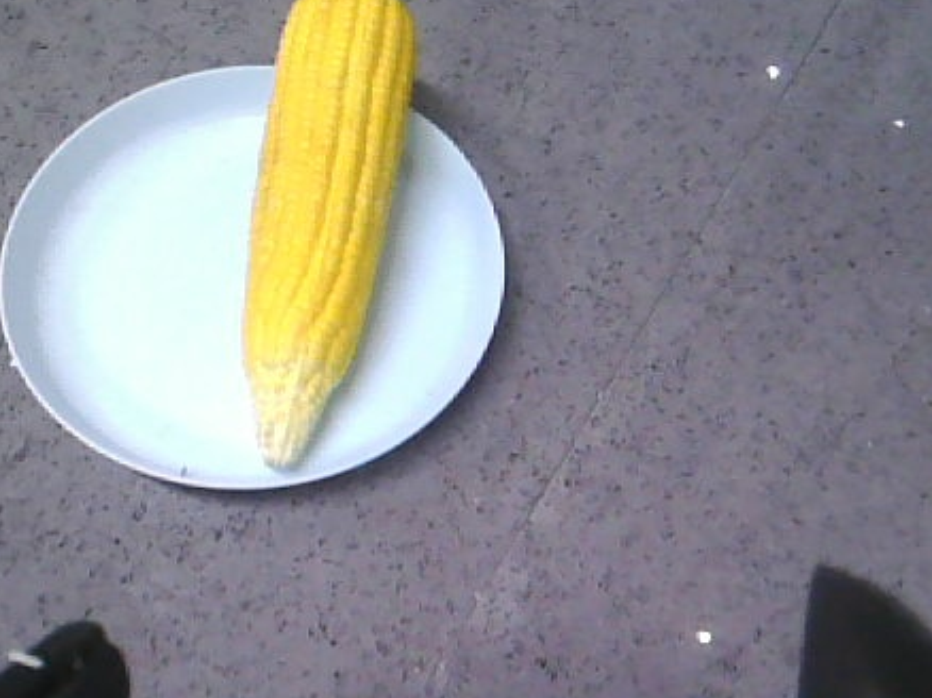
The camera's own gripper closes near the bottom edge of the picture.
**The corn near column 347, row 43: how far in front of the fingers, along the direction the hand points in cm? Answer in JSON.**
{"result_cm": 30.4}

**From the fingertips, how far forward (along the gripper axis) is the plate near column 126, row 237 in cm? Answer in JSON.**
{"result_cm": 31.0}

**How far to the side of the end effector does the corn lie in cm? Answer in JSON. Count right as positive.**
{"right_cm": -4.3}

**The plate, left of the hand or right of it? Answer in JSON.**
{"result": "left"}

